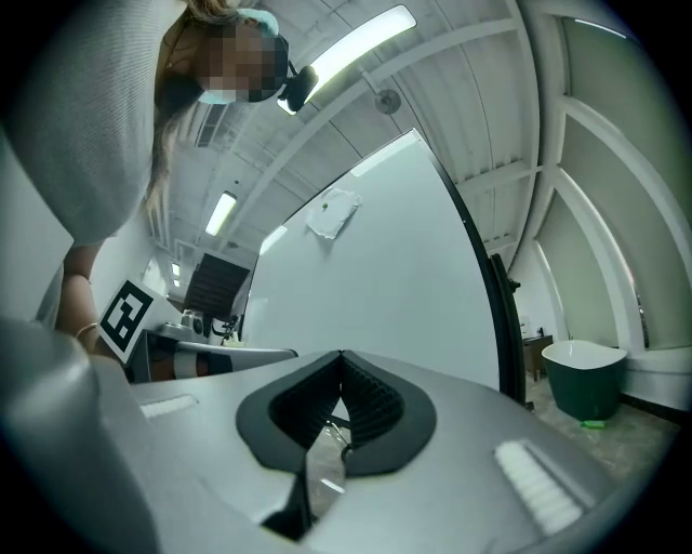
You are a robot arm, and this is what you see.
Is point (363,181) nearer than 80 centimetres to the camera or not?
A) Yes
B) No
A
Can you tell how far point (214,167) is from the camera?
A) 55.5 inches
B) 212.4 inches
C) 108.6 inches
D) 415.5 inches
A
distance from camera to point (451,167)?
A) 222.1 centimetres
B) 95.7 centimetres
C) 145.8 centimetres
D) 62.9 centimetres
C
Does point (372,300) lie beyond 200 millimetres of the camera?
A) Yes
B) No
A
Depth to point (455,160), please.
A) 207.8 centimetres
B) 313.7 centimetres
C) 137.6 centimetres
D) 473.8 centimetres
C
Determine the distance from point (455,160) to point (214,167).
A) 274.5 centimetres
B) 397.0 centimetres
A
